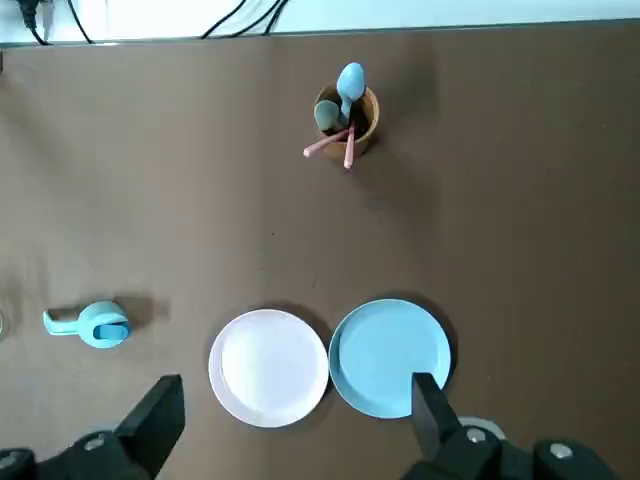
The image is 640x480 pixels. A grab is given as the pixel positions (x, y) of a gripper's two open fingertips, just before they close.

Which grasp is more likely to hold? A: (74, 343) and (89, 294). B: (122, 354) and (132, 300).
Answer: A

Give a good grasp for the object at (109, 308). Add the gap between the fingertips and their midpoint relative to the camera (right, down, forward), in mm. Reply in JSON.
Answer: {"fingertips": [[91, 348], [100, 295]], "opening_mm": 83, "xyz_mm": [-337, 120, 574]}

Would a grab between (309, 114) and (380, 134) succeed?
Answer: Yes

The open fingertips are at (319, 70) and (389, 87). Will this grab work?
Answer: No

